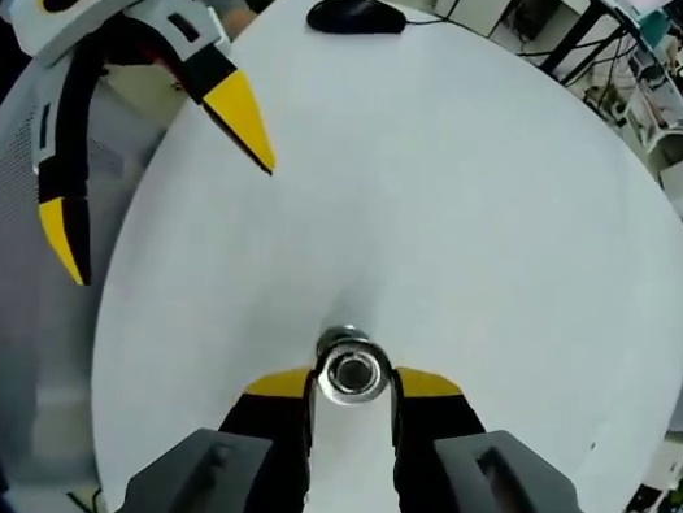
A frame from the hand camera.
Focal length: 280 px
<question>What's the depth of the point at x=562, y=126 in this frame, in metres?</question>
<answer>It's roughly 0.230 m from the lens.</answer>
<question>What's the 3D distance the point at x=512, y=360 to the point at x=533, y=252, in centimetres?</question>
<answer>They're about 9.6 cm apart.</answer>
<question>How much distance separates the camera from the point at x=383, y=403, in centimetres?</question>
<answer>It's 17.9 cm away.</answer>
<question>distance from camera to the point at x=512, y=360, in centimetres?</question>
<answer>About 18.8 cm from the camera.</answer>
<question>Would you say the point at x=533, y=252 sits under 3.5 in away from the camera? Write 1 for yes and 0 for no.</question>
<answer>0</answer>
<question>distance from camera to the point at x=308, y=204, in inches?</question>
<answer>7.7 in, roughly.</answer>
